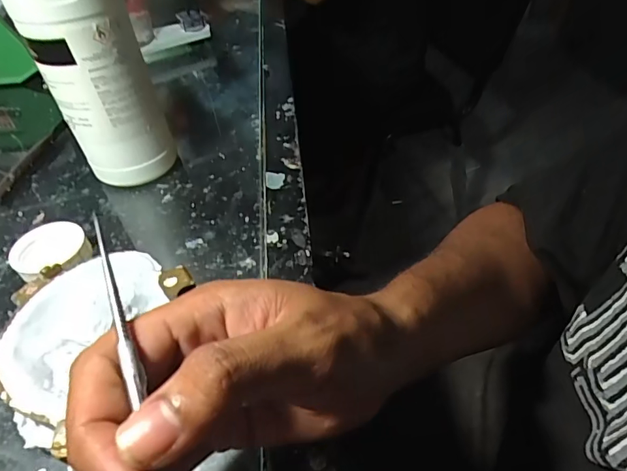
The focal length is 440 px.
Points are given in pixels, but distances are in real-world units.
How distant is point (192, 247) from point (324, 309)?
0.181m

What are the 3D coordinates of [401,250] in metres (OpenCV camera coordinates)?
(0.290, 0.051, 1.440)

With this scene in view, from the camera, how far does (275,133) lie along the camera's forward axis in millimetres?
423

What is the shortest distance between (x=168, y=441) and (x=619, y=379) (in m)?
0.220

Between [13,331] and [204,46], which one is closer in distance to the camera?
[13,331]

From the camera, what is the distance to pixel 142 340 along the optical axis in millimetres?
152

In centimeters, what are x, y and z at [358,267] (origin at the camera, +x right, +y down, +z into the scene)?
(14.6, 10.3, 140.6)

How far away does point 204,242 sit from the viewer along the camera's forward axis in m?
0.322

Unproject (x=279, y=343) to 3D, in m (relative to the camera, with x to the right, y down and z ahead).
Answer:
(-0.011, 0.034, 0.139)

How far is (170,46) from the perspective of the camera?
550 millimetres

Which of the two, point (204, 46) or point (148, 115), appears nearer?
point (148, 115)

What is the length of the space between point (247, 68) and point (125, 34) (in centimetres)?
22.7

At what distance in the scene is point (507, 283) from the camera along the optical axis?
28.8 cm

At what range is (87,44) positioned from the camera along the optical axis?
11.54 inches

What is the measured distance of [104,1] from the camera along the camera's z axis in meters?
0.292

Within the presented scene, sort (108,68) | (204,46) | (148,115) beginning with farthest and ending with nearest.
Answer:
(204,46), (148,115), (108,68)

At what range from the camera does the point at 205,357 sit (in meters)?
0.129

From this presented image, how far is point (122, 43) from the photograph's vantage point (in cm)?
31.1

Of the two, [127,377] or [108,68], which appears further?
[108,68]

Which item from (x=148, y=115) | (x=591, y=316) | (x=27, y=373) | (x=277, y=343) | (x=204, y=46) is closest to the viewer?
(x=277, y=343)

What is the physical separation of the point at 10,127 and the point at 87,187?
10.86 inches

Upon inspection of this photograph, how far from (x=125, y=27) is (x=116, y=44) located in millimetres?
16

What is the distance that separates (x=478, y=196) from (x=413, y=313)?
144.7cm
